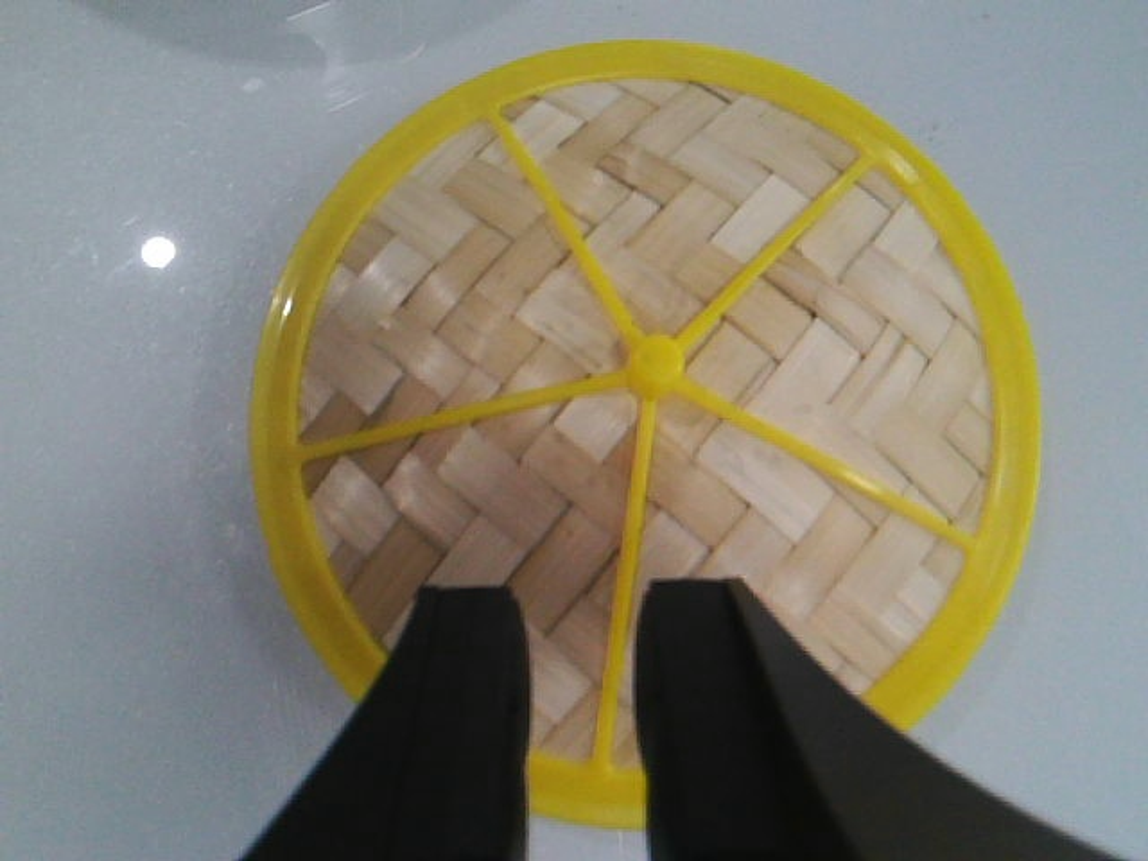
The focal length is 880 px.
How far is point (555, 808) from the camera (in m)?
0.224
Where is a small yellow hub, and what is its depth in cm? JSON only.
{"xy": [655, 368], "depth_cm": 22.1}
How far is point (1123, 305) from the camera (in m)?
0.278
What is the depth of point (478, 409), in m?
0.230
